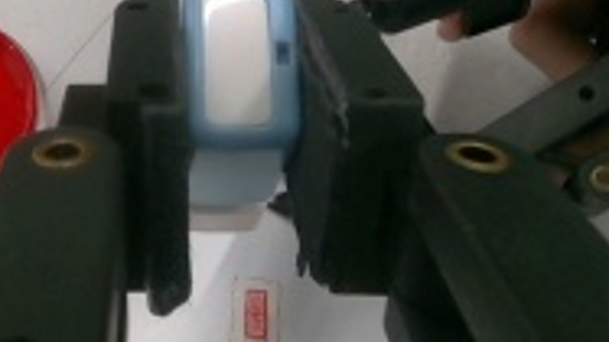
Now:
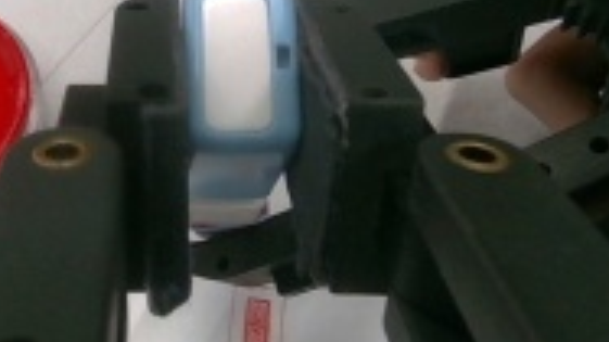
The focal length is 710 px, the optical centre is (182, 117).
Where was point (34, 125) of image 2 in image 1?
[38, 130]
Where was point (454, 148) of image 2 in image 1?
on the gripper
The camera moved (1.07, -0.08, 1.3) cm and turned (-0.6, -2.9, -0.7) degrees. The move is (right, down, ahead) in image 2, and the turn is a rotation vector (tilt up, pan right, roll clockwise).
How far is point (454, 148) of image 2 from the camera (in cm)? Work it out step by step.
In image 1: it moves with the camera, so can't triangulate
Depth by eye ≈ 7.7 cm
